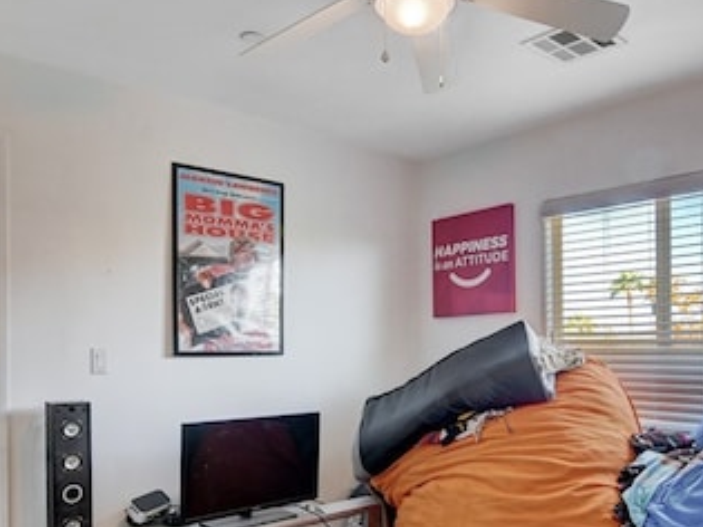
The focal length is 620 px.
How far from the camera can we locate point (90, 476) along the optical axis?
2.57 metres

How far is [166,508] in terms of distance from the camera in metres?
2.76

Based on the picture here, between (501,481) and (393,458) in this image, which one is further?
(393,458)

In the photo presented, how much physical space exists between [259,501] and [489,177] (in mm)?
2253

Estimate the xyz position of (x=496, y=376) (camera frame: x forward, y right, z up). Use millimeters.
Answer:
(2722, 648, -508)

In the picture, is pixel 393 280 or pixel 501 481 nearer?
pixel 501 481

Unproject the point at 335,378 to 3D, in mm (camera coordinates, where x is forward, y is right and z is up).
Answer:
(3607, -88, -684)

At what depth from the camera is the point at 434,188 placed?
13.5 ft

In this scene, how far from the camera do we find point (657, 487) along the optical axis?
2183 mm

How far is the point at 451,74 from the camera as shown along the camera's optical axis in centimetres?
285

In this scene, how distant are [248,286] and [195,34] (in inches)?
49.1

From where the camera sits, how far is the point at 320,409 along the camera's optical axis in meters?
3.50

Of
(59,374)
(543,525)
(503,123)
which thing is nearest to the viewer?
(543,525)

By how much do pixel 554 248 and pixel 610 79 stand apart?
3.00 feet

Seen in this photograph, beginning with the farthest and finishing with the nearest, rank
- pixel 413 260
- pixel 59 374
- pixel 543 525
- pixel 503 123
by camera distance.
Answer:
pixel 413 260
pixel 503 123
pixel 59 374
pixel 543 525

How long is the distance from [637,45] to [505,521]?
76.8 inches

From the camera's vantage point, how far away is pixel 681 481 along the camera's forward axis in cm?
212

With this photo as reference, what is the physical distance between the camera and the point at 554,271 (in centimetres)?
342

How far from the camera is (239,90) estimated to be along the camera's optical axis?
3.07m

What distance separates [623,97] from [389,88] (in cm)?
114

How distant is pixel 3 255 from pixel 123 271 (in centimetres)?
49

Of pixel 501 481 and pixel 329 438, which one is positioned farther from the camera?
pixel 329 438

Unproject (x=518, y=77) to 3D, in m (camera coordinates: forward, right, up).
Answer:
(2.88, 0.75, 0.81)
